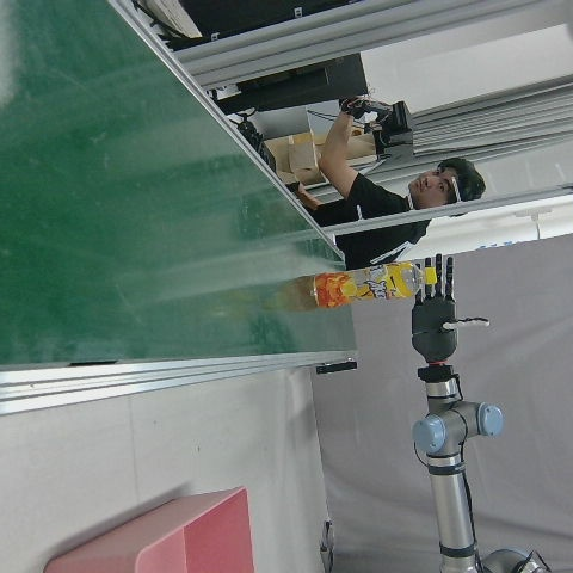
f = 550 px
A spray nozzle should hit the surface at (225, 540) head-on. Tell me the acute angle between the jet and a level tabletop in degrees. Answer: ~0 deg.
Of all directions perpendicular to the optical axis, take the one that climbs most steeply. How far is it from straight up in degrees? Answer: ~12 deg.
